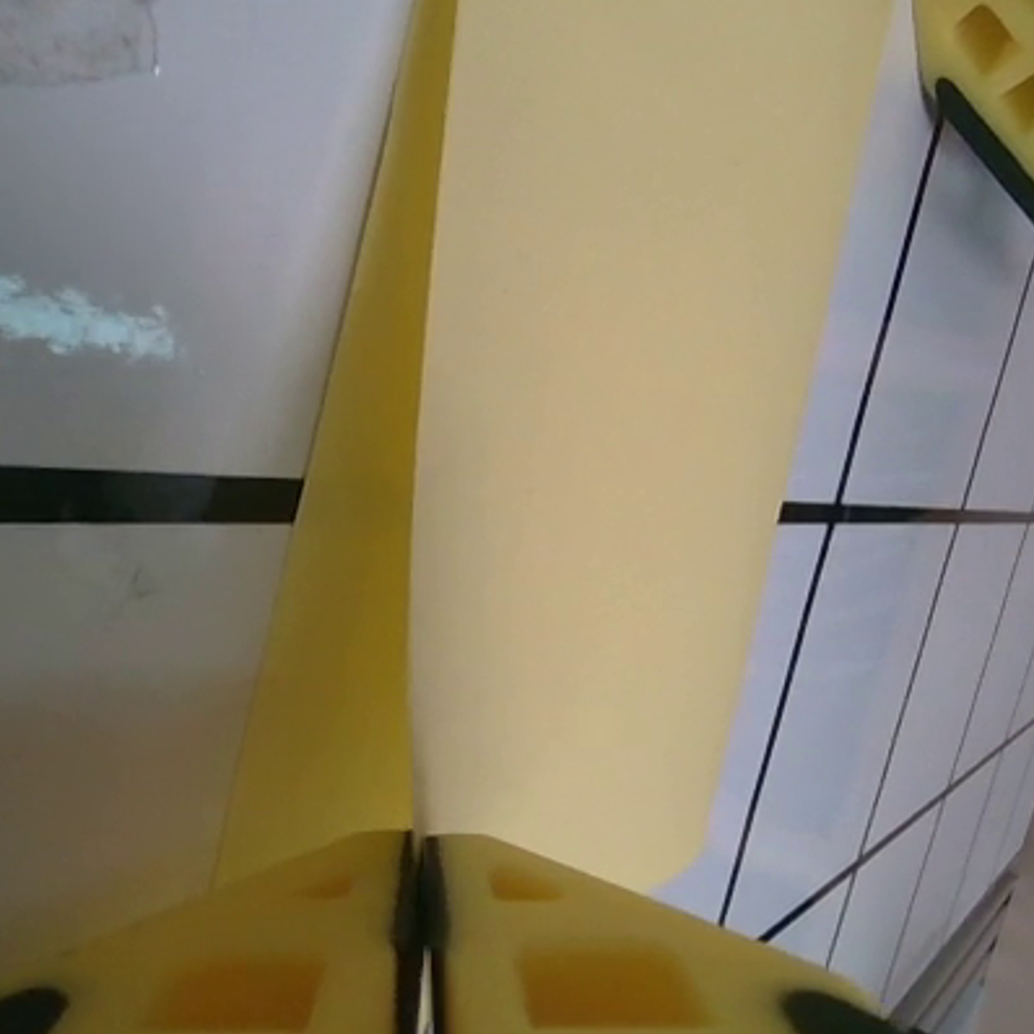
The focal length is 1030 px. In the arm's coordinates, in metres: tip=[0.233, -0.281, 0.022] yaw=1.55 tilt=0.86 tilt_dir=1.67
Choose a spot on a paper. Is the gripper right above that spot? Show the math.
Paper: at (624, 344)
Where the gripper would land: (356, 838)
Offset right in the picture ≈ 0.047 m
Offset up in the picture ≈ 0.040 m
Picture right, in the arm's axes = (cos(yaw), sin(yaw)) = (cos(1.55), sin(1.55)) = (0.021, 1.000)
Picture up, in the arm's axes = (-sin(yaw), cos(yaw)) = (-1.000, 0.021)
Move = offset right × picture right + offset up × picture up = 0.047 × (0.021, 1.000) + 0.040 × (-1.000, 0.021) = (-0.039, 0.048) m
Target = tip + move = (0.233, -0.281) + (-0.039, 0.048) = (0.194, -0.233) m
Length of the move = √((-0.039)² + 0.048²) = 0.062 m
Lined up (within 0.02 m)? 0.062 ≥ 0.02, so no
